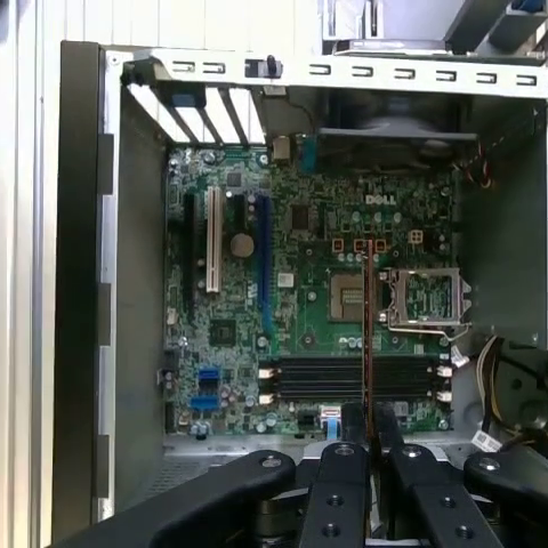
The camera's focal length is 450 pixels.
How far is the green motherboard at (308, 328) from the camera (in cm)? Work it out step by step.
Real size ≈ 22.2 cm
Edges: (307, 433), (311, 175)
Size in pixels = sqrt((311 - 307)^2 + (433 - 175)^2) = 258 px
Distance = focal length * real size / size in pixels = 450 * 22.2 / 258 = 38.7 cm
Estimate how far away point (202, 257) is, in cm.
37.7
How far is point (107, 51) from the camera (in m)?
0.229
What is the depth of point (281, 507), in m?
0.101
